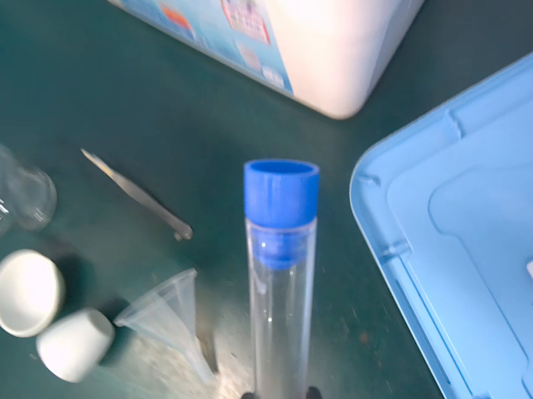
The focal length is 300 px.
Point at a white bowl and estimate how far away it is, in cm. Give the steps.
Location: (26, 282)
Endpoints: (4, 329), (46, 257)
Size in pixels = sqrt((46 - 4)**2 + (329 - 257)**2) = 83 px
Physical size ~ 6.7 cm
Distance = focal length * physical size / size in pixels = 300 * 6.7 / 83 = 24.2 cm
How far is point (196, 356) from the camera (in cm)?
23.2
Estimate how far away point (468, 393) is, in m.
0.200
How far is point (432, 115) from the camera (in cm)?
21.4
